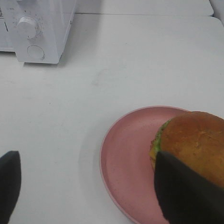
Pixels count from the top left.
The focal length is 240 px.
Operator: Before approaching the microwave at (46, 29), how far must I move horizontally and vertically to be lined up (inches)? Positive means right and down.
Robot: (-2.9, -1.8)
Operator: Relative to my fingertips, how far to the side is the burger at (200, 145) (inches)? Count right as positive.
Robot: 5.1
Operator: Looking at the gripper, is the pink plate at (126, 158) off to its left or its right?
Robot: right
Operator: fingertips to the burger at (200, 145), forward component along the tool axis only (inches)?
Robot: 5.4
